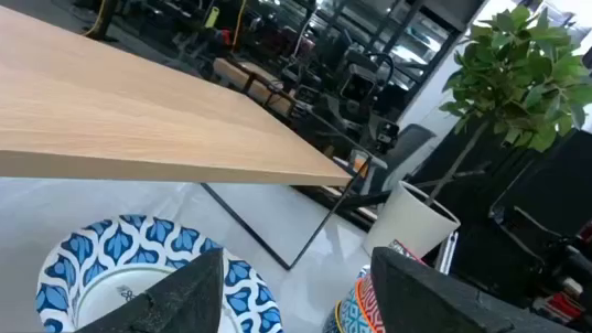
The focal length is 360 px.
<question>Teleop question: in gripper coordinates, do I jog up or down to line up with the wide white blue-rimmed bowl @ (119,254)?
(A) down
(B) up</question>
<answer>A</answer>
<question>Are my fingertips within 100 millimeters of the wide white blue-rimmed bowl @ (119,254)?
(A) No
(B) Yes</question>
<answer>A</answer>
